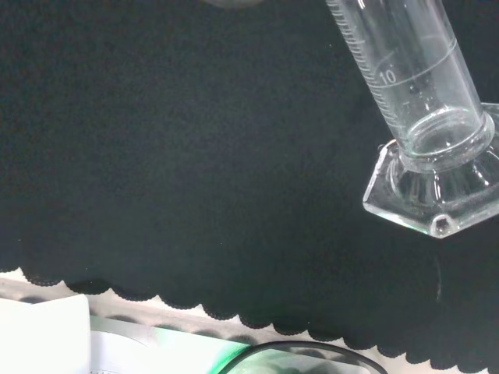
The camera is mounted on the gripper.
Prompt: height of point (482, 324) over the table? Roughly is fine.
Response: 0 centimeters.

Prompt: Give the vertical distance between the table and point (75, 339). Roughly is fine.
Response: 3 centimeters.

